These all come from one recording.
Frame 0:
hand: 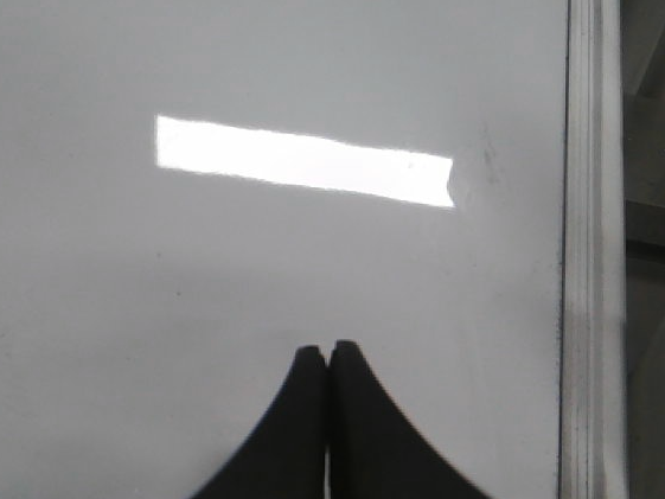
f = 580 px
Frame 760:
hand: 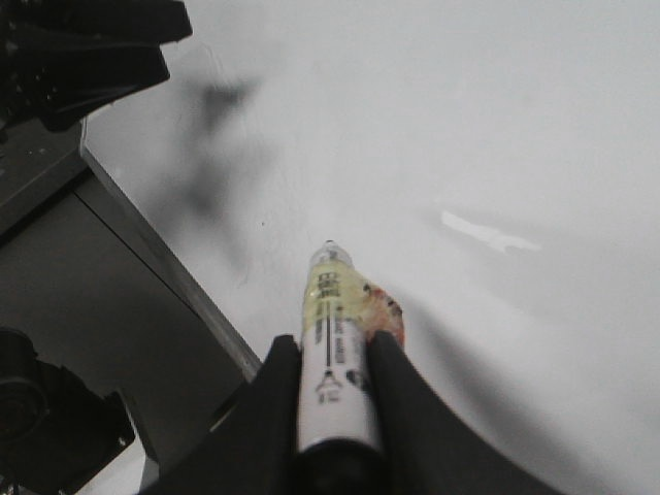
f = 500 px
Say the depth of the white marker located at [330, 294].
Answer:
The camera is 12.6 cm from the white marker located at [330, 294].
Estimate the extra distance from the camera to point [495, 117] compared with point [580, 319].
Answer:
That's about 3.2 cm.
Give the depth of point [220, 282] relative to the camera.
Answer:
Roughly 42.3 cm from the viewpoint.
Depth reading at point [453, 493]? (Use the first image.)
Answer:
About 6.9 cm from the camera.
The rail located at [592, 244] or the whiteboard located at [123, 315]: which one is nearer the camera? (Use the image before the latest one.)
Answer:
The whiteboard is closer to the camera.
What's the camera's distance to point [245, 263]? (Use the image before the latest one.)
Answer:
Looks like 17.1 cm.
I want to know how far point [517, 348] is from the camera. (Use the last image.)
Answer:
Looks like 19.7 cm.
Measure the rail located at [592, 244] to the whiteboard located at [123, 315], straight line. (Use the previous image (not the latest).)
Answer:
About 14.4 cm, straight-line.
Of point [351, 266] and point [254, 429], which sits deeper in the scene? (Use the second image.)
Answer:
point [351, 266]
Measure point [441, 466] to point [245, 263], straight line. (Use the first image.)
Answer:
Straight line: 10.6 cm.
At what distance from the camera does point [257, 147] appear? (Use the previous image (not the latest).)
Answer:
Around 18.2 cm.
